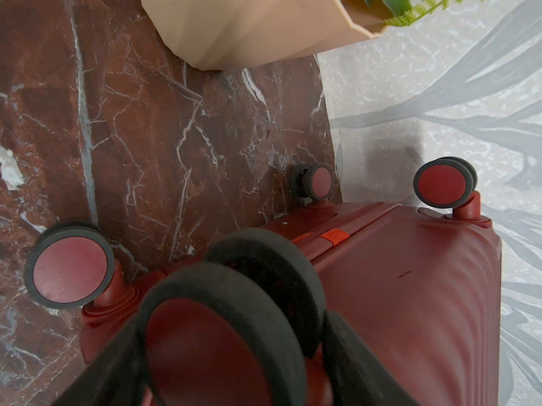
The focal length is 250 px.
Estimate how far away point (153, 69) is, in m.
0.257
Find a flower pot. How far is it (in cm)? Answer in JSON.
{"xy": [233, 17], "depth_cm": 17.5}
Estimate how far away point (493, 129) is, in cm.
35.1
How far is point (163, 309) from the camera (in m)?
0.072
